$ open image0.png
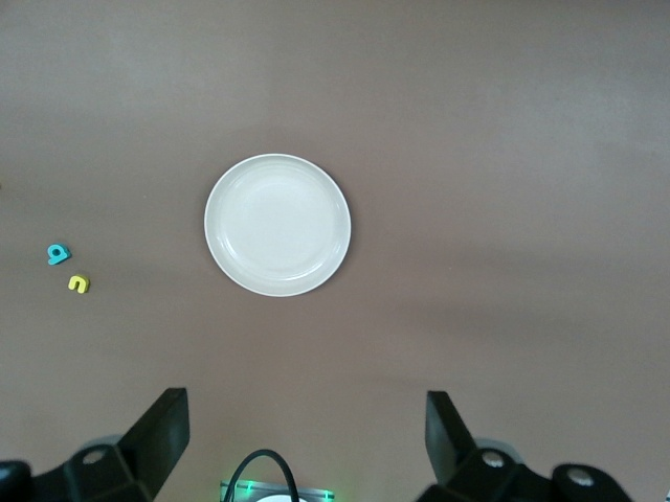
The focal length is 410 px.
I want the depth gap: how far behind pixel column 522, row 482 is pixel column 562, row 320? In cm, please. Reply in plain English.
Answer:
Estimated 51.3 centimeters.
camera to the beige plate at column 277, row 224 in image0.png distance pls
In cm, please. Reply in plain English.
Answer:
57.2 centimeters or so.
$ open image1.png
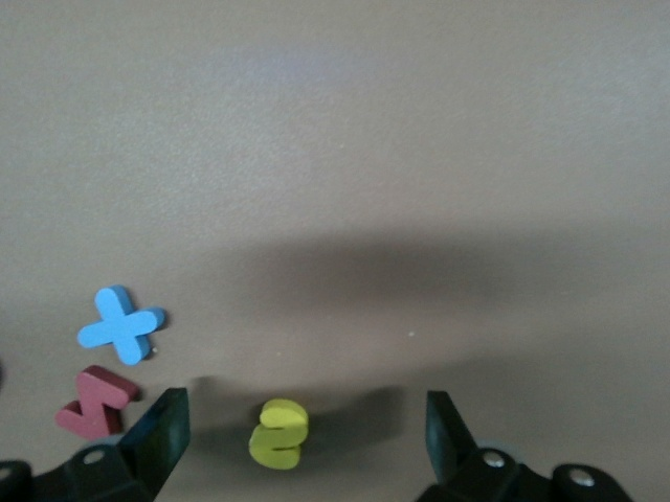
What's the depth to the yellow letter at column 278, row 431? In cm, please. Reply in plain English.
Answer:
Its depth is about 15.2 centimeters.
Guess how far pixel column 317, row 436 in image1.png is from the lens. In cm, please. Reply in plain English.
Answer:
16.2 centimeters, roughly.
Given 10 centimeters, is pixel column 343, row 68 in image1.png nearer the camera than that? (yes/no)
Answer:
No
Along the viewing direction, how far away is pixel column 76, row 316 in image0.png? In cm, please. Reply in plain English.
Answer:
61.5 centimeters or so.
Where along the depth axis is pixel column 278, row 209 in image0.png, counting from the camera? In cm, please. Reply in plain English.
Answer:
The camera is 56.6 centimeters from pixel column 278, row 209 in image0.png.
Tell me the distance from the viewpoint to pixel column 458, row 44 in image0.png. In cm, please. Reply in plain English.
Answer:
Looks like 51.4 centimeters.
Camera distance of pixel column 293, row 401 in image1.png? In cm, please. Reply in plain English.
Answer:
Around 16.0 centimeters.
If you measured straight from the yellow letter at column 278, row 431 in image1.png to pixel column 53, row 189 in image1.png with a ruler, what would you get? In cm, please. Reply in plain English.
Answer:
I'd say 12.5 centimeters.
